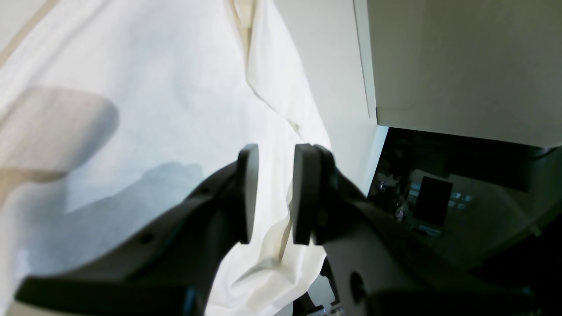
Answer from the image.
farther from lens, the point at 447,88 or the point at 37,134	The point at 447,88.
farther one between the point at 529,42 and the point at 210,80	The point at 529,42.
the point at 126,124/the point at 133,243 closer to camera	The point at 133,243.
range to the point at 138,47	14.4cm.
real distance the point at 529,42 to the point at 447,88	14.4cm.
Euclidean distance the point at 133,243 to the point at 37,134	10.6cm.
